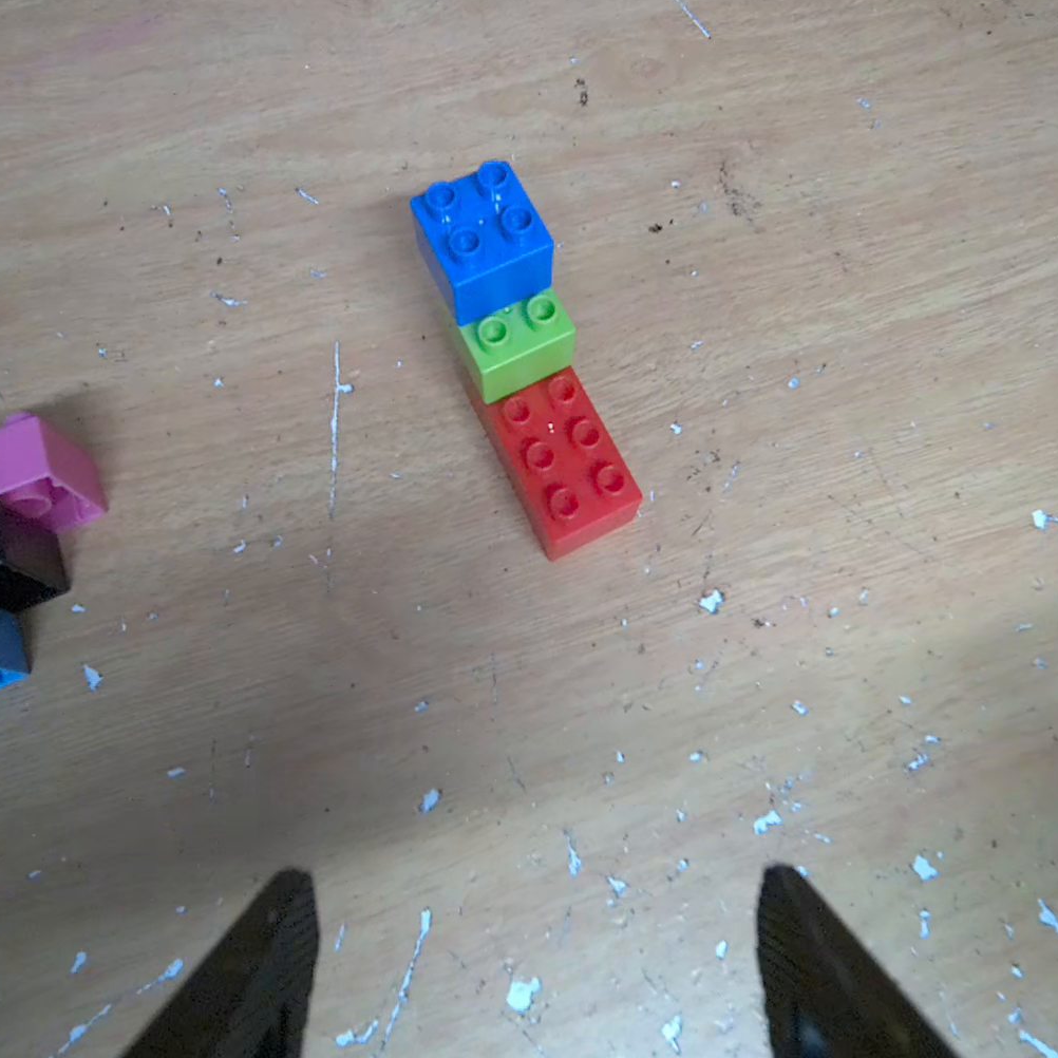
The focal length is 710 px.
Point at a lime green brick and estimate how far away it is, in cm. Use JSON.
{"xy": [513, 344], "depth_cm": 20.8}
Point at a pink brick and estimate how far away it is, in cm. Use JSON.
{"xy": [21, 463], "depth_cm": 19.9}
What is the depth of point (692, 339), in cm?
25.6
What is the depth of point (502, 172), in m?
0.199
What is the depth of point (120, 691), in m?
0.210
